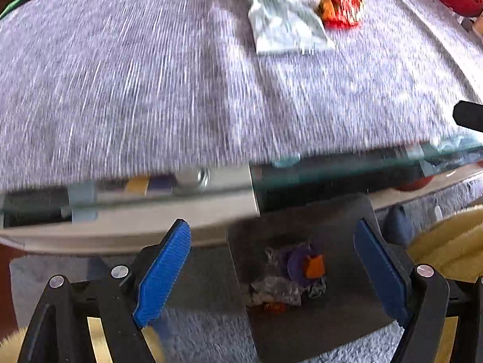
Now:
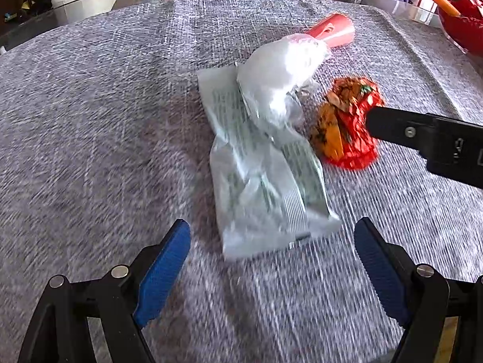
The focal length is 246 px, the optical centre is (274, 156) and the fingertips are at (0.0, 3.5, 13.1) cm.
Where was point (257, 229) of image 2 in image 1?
[280, 41]
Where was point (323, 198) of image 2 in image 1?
[322, 32]
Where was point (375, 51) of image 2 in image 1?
out of view
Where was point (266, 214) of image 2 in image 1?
[286, 33]
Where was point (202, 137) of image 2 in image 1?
[242, 9]
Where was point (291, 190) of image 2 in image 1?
[302, 26]
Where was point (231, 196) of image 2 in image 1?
[263, 25]
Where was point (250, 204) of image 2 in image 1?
[275, 28]
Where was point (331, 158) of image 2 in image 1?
[327, 19]
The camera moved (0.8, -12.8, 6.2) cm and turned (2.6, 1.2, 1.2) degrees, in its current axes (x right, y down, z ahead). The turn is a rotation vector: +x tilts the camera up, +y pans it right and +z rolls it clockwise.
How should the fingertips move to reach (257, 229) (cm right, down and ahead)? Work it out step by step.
Match in image 1: (280, 41)
Lens distortion: too large to triangulate
Depth by eye ≈ 13.4 cm
Right of the camera = (x - centre x) * depth / focal length = (257 - 274) * 13.4 / 246 = -0.9 cm
Down from the camera = (y - centre y) * depth / focal length = (229 - 156) * 13.4 / 246 = 4.0 cm
Offset = (right, down, depth) - fingertips = (-0.9, 4.0, 13.4) - (0.0, 3.5, 13.1) = (-0.9, 0.5, 0.3) cm
Between the fingers? yes
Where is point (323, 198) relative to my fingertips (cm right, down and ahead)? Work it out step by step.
Match in image 1: (322, 32)
Lens distortion: too large to triangulate
Depth by eye ≈ 14.3 cm
Right of the camera = (x - centre x) * depth / focal length = (323 - 274) * 14.3 / 246 = 2.8 cm
Down from the camera = (y - centre y) * depth / focal length = (198 - 156) * 14.3 / 246 = 2.4 cm
Offset = (right, down, depth) - fingertips = (2.8, 2.4, 14.3) - (0.0, 3.5, 13.1) = (2.8, -1.1, 1.2) cm
Between the fingers? maybe
